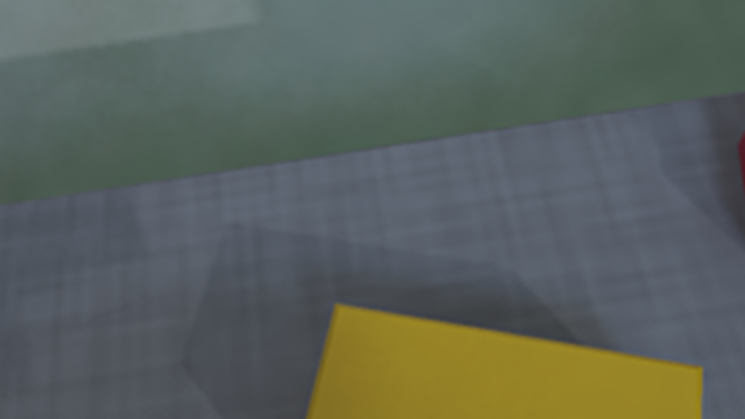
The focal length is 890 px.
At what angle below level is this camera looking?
60 deg.

